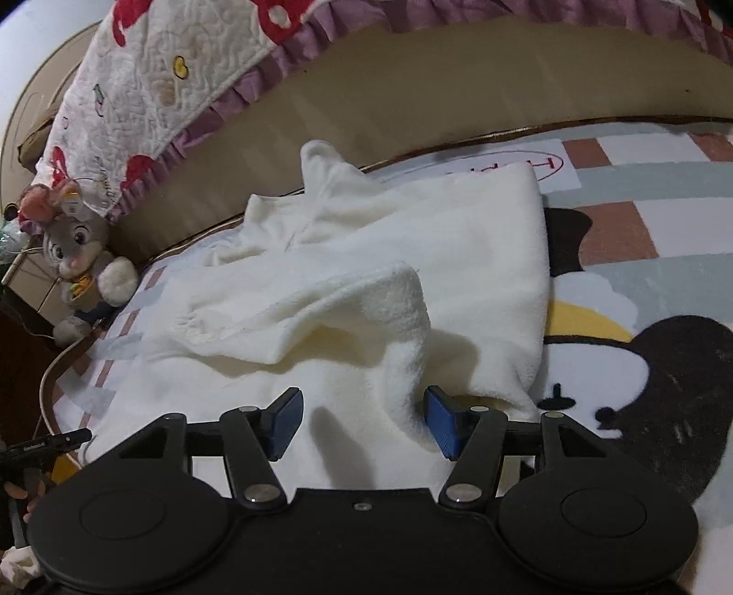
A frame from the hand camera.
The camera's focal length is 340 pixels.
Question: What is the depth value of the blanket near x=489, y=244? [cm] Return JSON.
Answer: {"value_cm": 23.6}

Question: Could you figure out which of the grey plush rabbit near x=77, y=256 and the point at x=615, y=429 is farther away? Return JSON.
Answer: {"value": "grey plush rabbit near x=77, y=256"}

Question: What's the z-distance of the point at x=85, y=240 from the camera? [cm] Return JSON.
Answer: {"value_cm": 64.8}

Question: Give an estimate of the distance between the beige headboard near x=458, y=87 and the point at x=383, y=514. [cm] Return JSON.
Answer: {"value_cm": 43.7}

